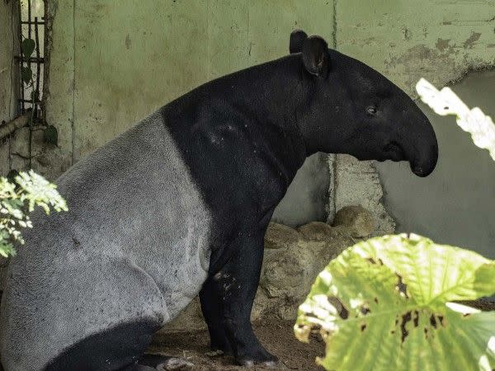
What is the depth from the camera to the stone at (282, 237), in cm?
569.5
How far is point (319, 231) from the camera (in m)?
5.80
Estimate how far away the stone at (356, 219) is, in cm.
594.9
